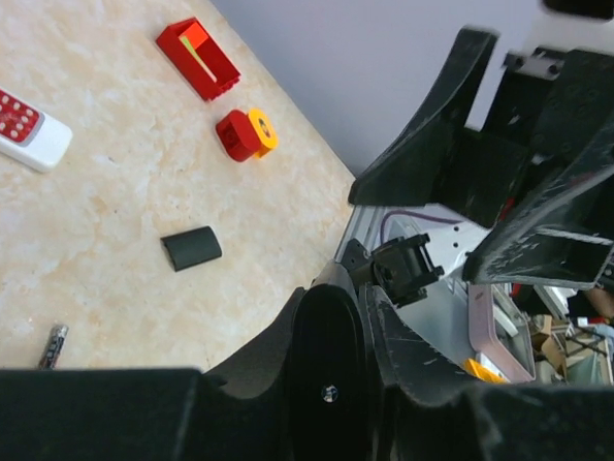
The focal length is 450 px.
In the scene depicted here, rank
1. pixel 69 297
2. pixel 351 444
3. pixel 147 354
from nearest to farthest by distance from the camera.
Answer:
pixel 351 444 < pixel 69 297 < pixel 147 354

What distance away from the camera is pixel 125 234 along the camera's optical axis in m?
0.46

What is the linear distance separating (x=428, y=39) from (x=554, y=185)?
621mm

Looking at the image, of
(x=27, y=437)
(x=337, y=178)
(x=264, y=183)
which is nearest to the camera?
(x=27, y=437)

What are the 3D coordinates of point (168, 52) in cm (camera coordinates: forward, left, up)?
(60.1, 18.0, 23.3)

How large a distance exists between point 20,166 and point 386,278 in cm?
41.5

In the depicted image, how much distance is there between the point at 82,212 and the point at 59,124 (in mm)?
85

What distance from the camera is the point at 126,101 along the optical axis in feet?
1.72

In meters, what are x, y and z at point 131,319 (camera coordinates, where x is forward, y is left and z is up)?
(0.425, 0.162, -0.083)

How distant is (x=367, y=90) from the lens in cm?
79.8

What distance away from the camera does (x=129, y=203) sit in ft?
1.55

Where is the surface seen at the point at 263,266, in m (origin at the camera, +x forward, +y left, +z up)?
(0.577, 0.054, -0.046)

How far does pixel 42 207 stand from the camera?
409 mm

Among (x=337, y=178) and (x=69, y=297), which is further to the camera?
(x=337, y=178)

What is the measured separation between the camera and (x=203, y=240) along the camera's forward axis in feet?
1.68

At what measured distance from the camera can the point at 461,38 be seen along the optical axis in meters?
0.24

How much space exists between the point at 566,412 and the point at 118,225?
468 mm

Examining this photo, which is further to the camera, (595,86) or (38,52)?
(38,52)

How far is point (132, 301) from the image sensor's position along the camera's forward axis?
432 millimetres

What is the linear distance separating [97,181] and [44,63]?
13.3 cm

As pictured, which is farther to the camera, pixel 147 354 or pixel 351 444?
pixel 147 354

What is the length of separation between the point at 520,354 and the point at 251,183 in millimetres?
790

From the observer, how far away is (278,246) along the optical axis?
0.61m
